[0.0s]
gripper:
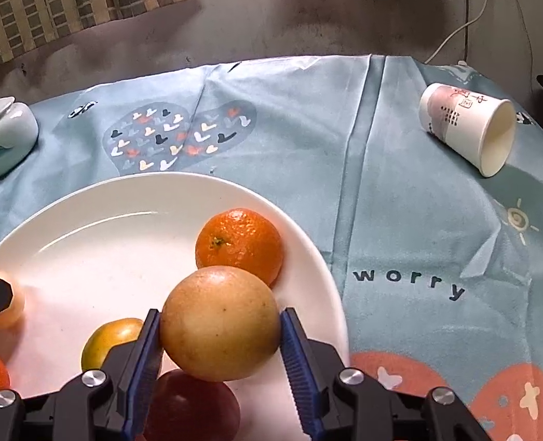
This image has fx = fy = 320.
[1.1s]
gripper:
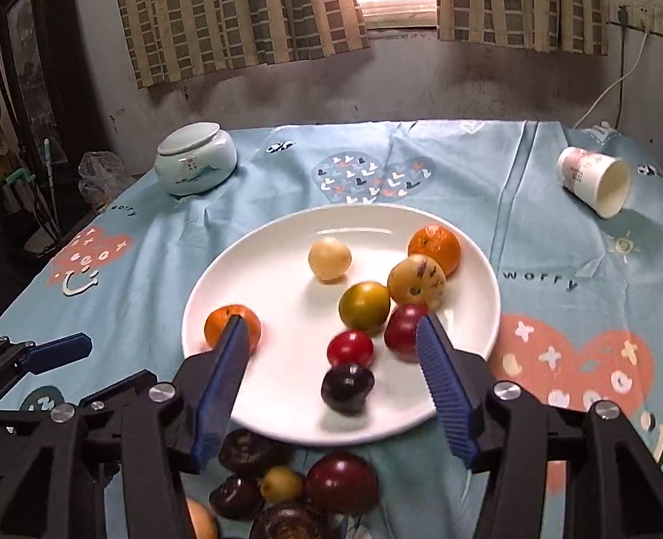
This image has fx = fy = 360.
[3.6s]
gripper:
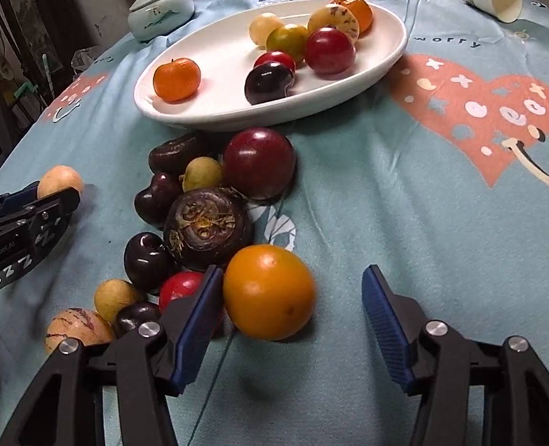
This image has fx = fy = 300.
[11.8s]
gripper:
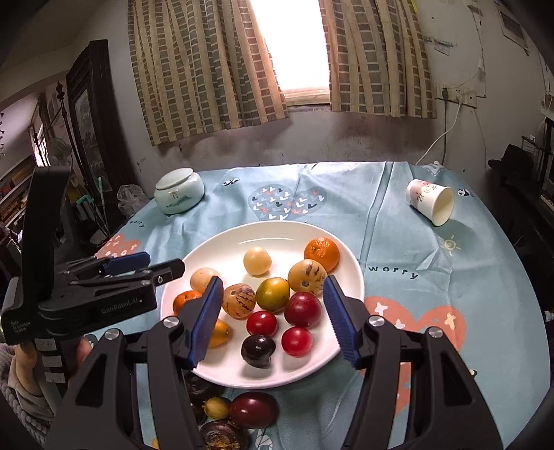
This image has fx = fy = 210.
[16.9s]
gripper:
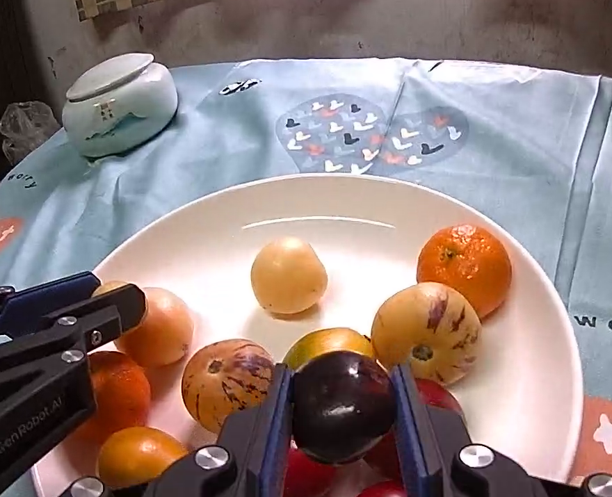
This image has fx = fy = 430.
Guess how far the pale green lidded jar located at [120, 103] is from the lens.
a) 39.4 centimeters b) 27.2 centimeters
a
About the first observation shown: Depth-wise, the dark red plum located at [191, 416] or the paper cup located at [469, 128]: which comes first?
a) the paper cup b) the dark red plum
b
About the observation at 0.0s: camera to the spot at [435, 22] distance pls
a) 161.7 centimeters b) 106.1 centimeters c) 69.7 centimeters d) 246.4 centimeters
c
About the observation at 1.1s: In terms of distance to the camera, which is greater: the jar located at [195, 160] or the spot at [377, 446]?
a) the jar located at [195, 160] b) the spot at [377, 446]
a
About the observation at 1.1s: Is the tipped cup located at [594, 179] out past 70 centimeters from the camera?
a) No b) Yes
a
